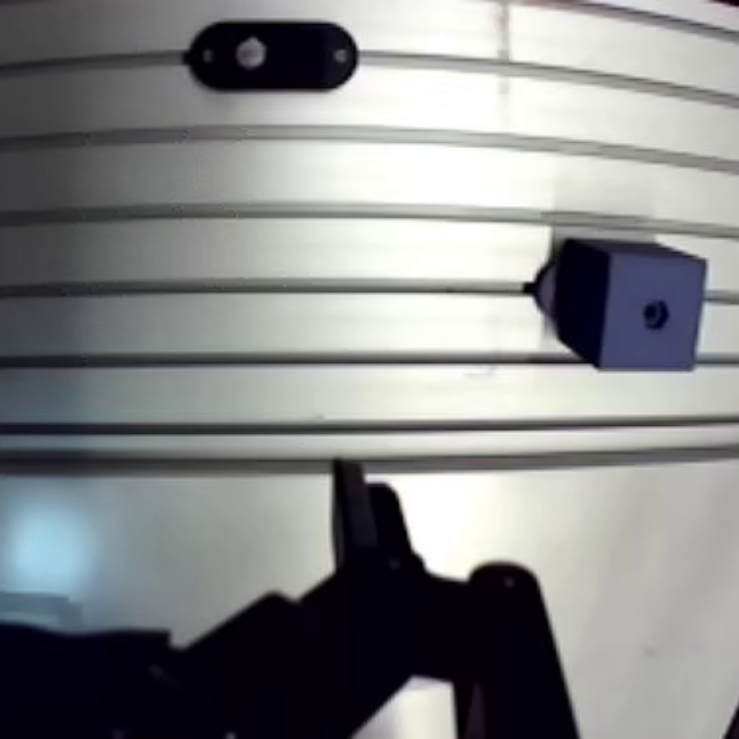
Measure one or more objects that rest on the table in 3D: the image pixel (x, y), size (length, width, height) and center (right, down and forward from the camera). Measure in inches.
- blue block: [620, 305]; [3.6, 3.1, 2.8]; [6.6, -1.9, 19.2] in

